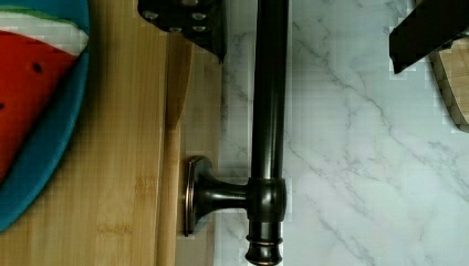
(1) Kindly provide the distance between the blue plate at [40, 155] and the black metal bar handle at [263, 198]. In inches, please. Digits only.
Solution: 5.3
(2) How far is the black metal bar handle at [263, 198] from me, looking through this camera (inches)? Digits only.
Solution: 8.7
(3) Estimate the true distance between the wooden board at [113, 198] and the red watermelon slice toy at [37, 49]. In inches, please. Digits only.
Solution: 3.5
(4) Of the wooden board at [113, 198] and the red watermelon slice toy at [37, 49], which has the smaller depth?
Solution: red watermelon slice toy
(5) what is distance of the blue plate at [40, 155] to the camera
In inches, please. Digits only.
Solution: 7.6
